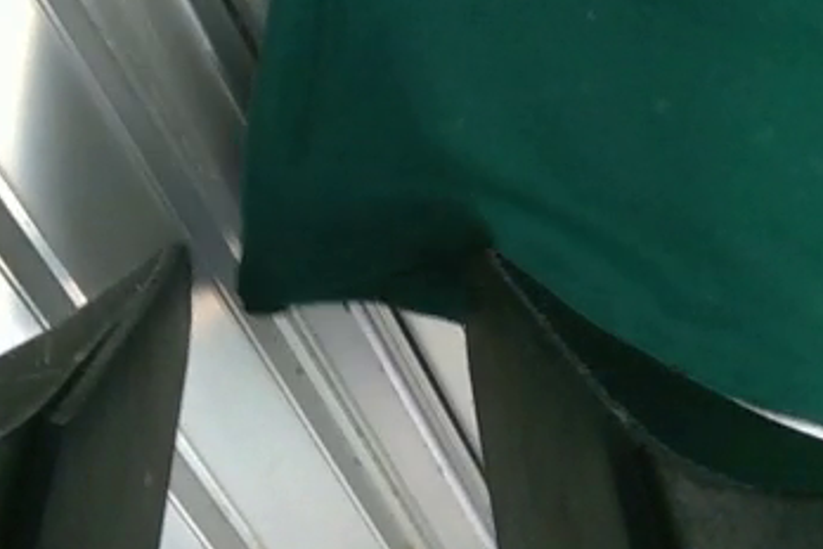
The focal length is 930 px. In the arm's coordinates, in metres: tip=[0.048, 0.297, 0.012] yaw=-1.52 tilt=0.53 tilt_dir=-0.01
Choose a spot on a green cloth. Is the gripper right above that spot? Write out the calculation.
Green cloth: at (675, 1)
Where the gripper would land: (324, 258)
Gap right in the picture ≈ 0.053 m
Gap up in the picture ≈ 0.042 m
Picture right, in the arm's axes = (cos(yaw), sin(yaw)) = (cos(-1.52), sin(-1.52)) = (0.051, -0.999)
Picture up, in the arm's axes = (-sin(yaw), cos(yaw)) = (0.999, 0.051)
Move = gap right × picture right + gap up × picture up = 0.053 × (0.051, -0.999) + 0.042 × (0.999, 0.051) = (0.045, -0.051) m
Goal = tip + move = (0.048, 0.297) + (0.045, -0.051) = (0.093, 0.246) m
Length of the move = √(0.045² + (-0.051)²) = 0.068 m
Lined up (within 0.02 m)? 0.068 ≥ 0.02, so no
